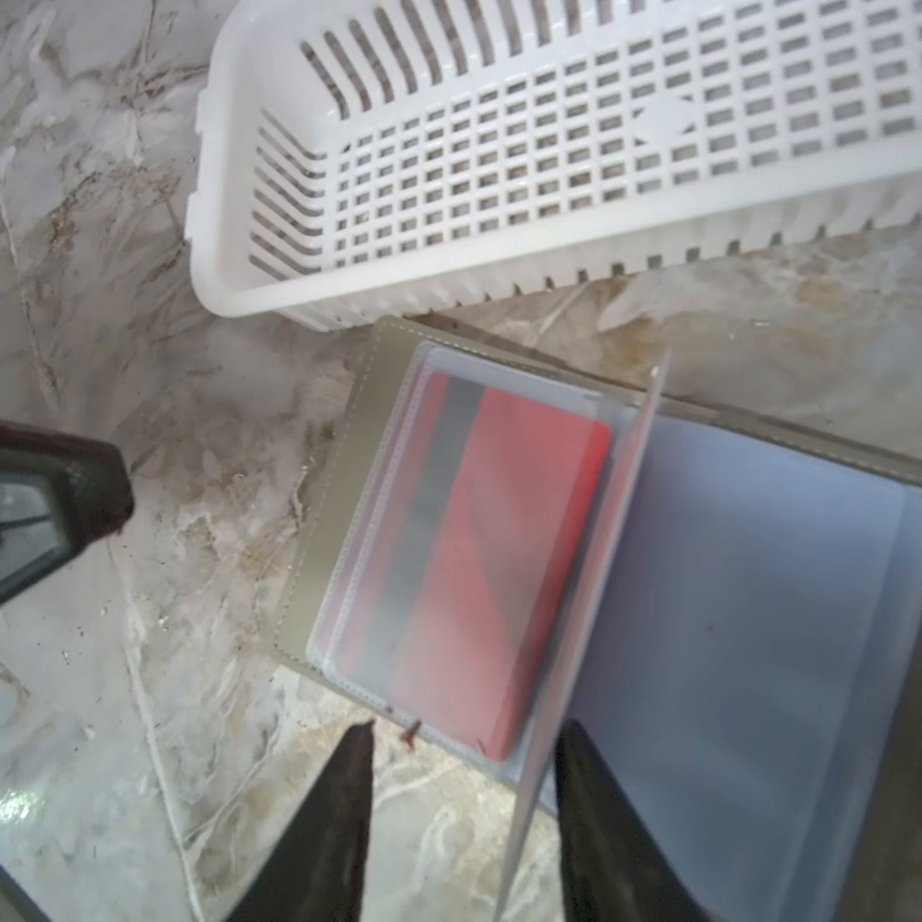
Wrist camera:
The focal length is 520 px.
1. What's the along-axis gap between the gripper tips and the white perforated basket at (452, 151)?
approximately 13.8 centimeters
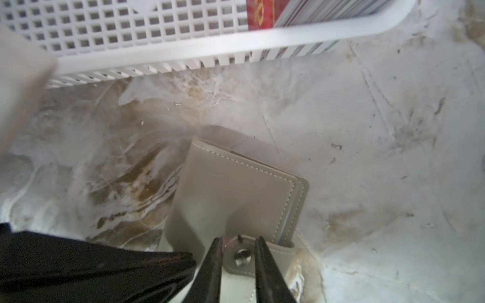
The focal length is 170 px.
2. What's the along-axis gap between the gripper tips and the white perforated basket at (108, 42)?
approximately 6.9 centimeters
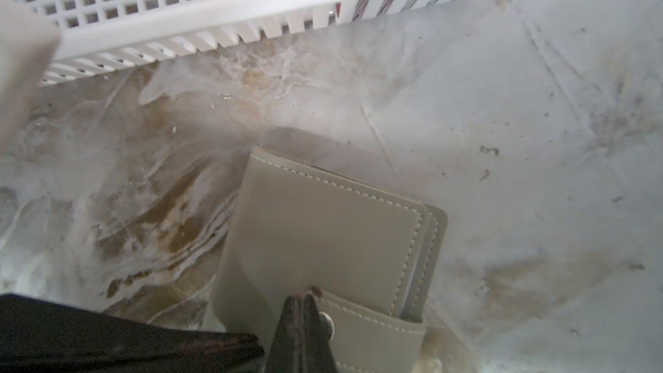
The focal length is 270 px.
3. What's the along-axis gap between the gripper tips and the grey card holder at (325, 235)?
approximately 1.6 centimeters
